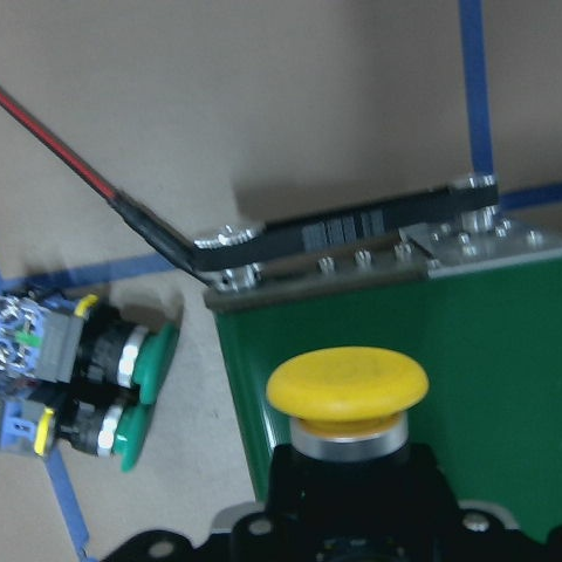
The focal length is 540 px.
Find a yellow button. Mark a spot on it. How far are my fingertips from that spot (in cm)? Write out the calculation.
Where the fingertips would meet: pixel (350, 477), depth ≈ 16.0 cm
Yellow button: pixel (335, 383), depth ≈ 14.1 cm
Forward = object depth − fingertip depth = 14.1 − 16.0 = -1.9 cm
Right of the fingertips ≈ -0.5 cm
Down from the fingertips ≈ -3.2 cm
Straight-line distance = √(forward² + right² + down²) = √((-1.9)² + (-0.5)² + (-3.2)²) = 3.8 cm
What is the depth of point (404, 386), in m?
0.142
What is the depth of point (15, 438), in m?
0.246
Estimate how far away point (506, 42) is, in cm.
24.3
